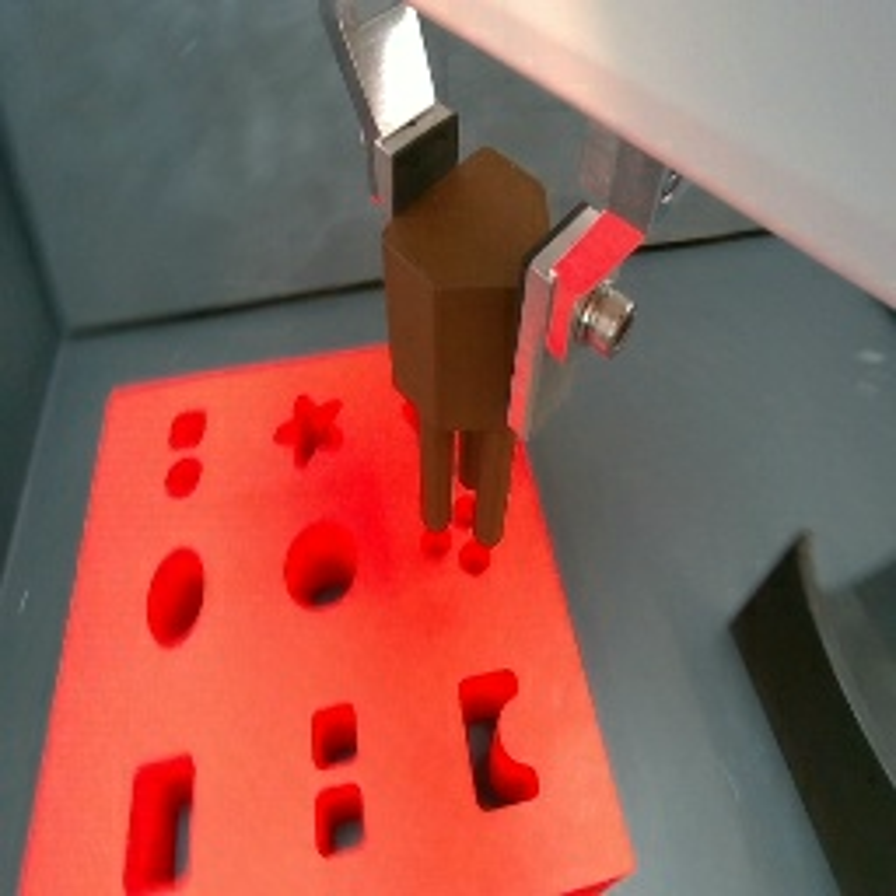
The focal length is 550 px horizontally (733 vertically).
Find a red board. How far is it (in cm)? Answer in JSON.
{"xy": [250, 754], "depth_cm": 22.6}
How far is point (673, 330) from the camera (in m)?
0.420
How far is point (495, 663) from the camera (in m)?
0.245
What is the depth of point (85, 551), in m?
0.269
